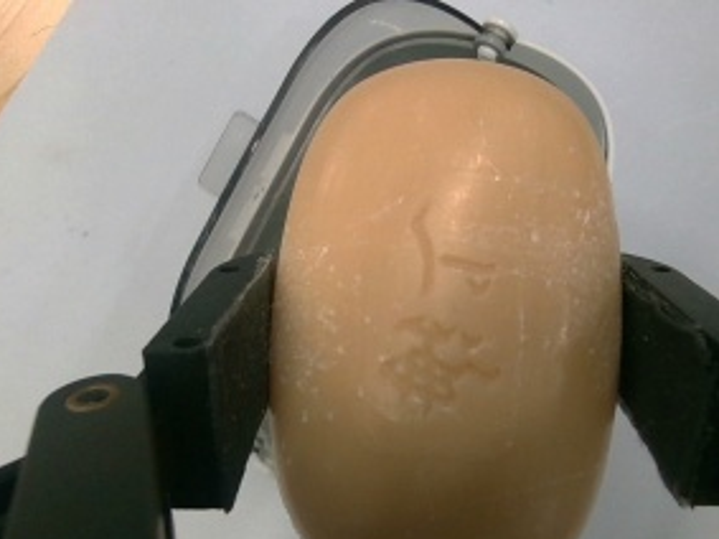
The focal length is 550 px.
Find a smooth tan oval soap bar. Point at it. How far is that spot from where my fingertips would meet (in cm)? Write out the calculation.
Where the fingertips would meet: at (428, 281), depth ≈ 10.8 cm
Smooth tan oval soap bar: at (445, 301), depth ≈ 8.0 cm
Forward = object depth − fingertip depth = 8.0 − 10.8 = -2.8 cm
Right of the fingertips ≈ 0.1 cm
Down from the fingertips ≈ 0.4 cm
Total distance = √(forward² + right² + down²) = √((-2.8)² + 0.1² + 0.4²) = 2.8 cm
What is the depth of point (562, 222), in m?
0.086
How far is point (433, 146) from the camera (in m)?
0.087
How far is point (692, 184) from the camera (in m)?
0.184
